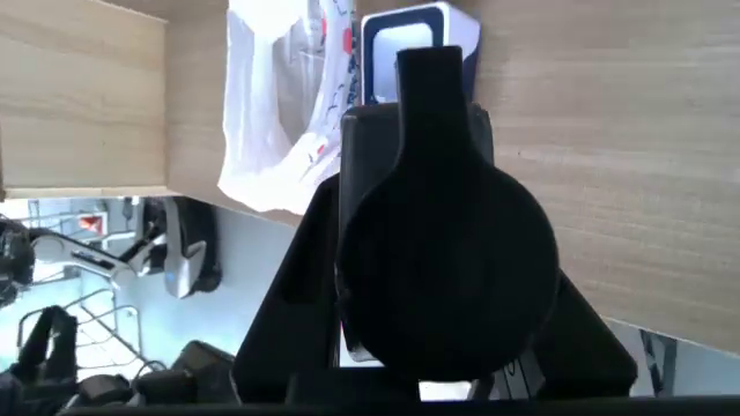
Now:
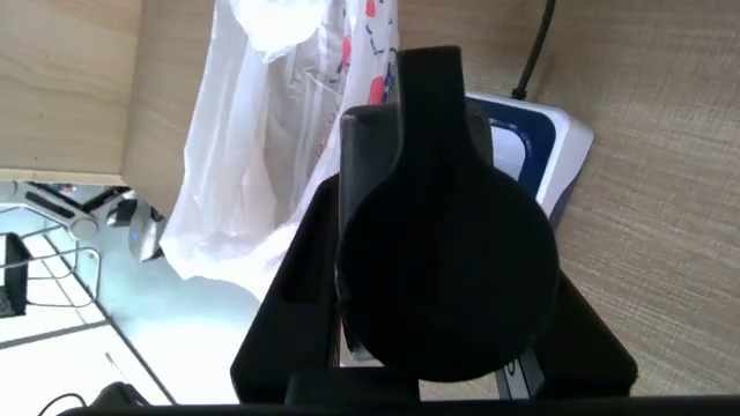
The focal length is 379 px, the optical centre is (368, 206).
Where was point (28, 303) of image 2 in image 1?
[78, 367]
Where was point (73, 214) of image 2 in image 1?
[113, 265]
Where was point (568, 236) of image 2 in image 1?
[483, 95]
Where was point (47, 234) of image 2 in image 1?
[85, 302]
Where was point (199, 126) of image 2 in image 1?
[230, 109]
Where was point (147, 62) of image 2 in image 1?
[175, 90]
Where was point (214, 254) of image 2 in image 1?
[259, 178]
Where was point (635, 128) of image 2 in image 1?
[505, 17]
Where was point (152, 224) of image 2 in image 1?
[184, 262]
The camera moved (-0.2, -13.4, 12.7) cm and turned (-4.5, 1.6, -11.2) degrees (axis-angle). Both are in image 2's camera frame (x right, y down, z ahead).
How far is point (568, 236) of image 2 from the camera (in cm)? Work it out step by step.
Match in image 1: (483, 95)
Lens distortion: small
With the camera's turn undone = (483, 95) rotated by (4.5, -1.6, 11.2) degrees = (497, 87)
Disparity in y = 87 - 236 = -149 px
Pixels from centre = 87 - 206 = -119 px
Depth = (focal length × move down - pixels from centre × move ahead) / disparity = (379 × (-13.4) - (-119) × 12.7) / (-149) = (-5078.6 - (-1511.3)) / (-149) = -3567.3 / (-149) = 23.9 cm
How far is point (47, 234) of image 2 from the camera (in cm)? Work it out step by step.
Match in image 1: (85, 302)
Lens distortion: small
With the camera's turn undone = (85, 302) rotated by (4.5, -1.6, 11.2) degrees = (61, 215)
Disparity in y = 215 - 234 = -19 px
Pixels from centre = 215 - 206 = 9 px
Depth = (focal length × move down - pixels from centre × move ahead) / disparity = (379 × (-13.4) - 9 × 12.7) / (-19) = (-5078.6 - 114.3) / (-19) = -5192.9 / (-19) = 273.3 cm
